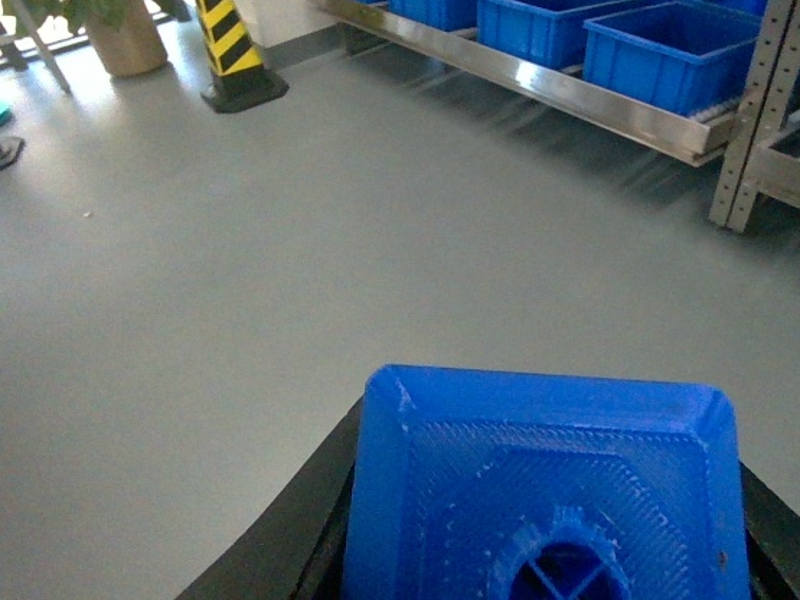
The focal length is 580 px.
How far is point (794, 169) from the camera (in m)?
1.287
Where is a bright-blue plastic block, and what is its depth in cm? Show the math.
Location: (541, 479)
Endpoints: (353, 482), (741, 482)
Size in pixels = 741 - 353 = 388 px
True size ~ 4.5 cm
Distance from the camera = focal length * true size / size in pixels = 580 * 4.5 / 388 = 6.7 cm
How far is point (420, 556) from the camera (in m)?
0.062
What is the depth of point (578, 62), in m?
1.782
